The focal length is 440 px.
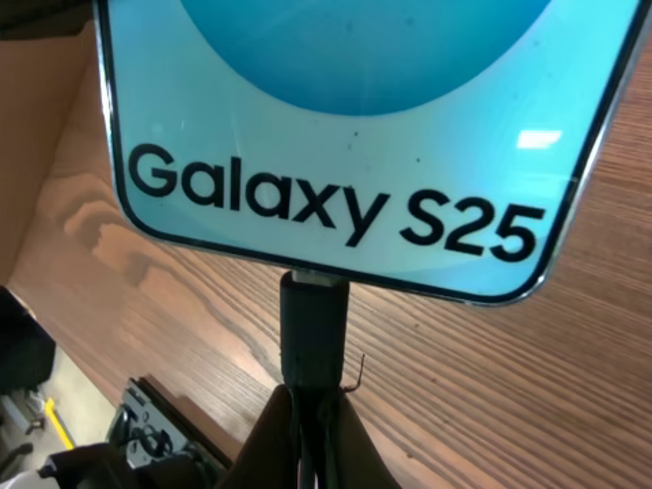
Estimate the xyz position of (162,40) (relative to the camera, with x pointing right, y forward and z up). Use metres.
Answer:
(-0.023, 0.060, 0.029)

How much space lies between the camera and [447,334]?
0.340 m

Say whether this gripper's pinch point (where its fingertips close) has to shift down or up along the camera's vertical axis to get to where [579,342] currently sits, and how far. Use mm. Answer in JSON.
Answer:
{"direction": "down", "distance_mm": 31}

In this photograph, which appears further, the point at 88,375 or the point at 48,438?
the point at 48,438

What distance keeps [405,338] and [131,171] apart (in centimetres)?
31.4

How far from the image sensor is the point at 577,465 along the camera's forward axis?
285mm

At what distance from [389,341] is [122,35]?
33.0 cm

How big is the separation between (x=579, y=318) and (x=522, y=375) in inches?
2.13

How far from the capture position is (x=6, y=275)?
2.326 feet

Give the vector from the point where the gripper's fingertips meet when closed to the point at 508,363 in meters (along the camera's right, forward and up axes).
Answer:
(0.132, 0.220, -0.049)

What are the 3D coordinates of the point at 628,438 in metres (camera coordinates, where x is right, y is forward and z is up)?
(0.185, 0.274, -0.119)

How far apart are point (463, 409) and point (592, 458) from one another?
0.082 meters

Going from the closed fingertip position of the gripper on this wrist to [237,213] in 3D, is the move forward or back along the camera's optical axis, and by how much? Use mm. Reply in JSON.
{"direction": "back", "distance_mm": 26}

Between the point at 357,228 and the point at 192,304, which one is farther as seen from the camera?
the point at 192,304

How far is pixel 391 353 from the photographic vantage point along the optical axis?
35.9 centimetres

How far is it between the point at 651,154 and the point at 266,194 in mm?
321

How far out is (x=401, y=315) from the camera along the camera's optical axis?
0.361 meters

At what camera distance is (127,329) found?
1.755ft

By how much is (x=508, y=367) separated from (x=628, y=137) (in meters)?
0.176

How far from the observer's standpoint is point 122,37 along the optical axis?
6.1cm

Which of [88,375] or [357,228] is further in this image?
[88,375]

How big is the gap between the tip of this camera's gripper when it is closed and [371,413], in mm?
287

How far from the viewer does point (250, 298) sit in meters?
0.444

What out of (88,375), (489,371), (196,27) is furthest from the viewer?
(88,375)

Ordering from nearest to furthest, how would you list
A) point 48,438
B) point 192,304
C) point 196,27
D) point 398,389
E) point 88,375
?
point 196,27 < point 398,389 < point 192,304 < point 88,375 < point 48,438

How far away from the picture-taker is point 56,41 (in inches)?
25.82

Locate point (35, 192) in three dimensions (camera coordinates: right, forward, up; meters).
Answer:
(-0.476, 0.701, 0.086)
